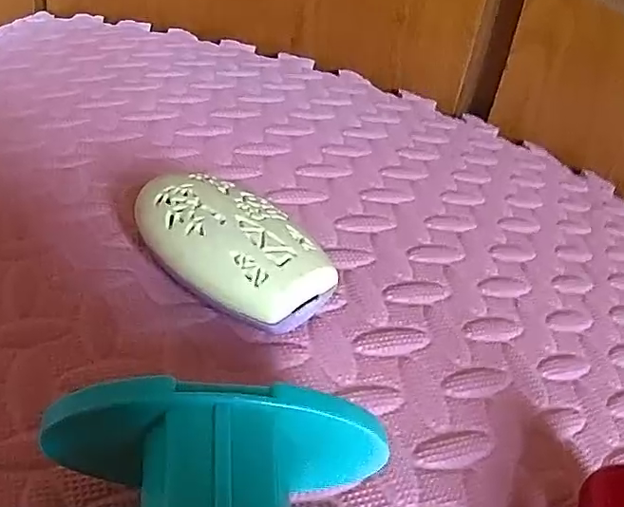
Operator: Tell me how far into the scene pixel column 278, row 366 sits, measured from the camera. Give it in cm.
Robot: 17.3 cm
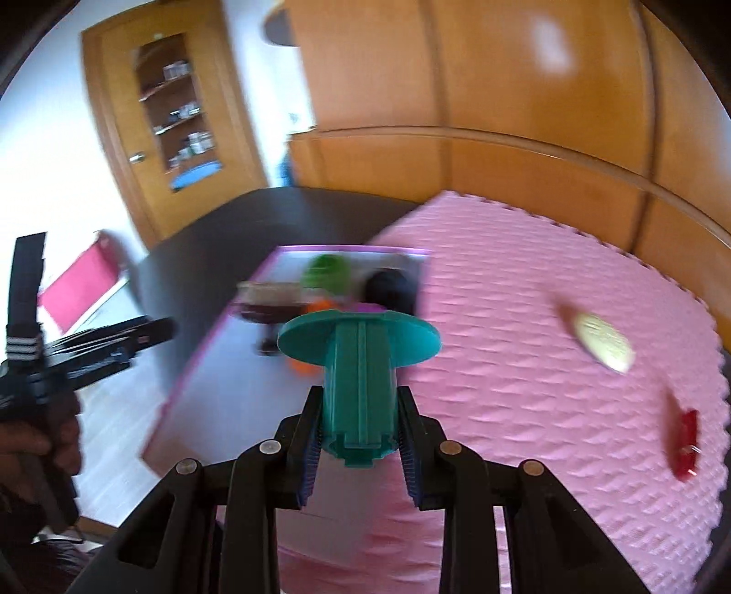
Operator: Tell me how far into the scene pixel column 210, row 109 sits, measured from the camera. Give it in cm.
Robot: 128.4 cm
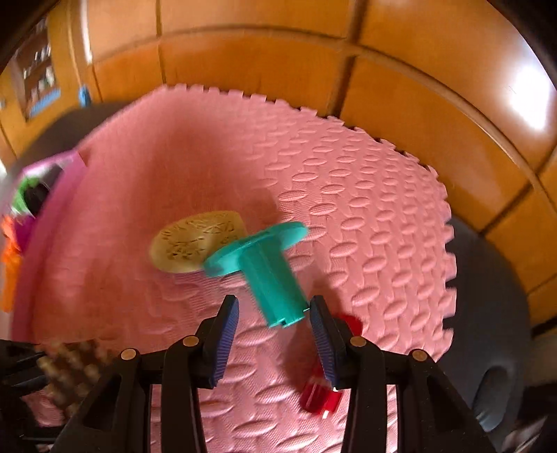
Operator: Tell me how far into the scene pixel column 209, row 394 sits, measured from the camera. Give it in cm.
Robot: 11.7 cm
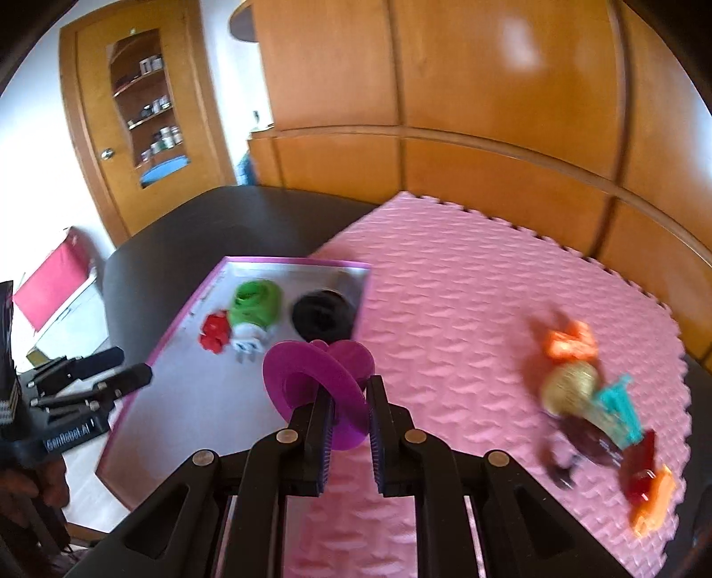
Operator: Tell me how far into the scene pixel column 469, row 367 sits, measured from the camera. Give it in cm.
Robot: 22.5 cm
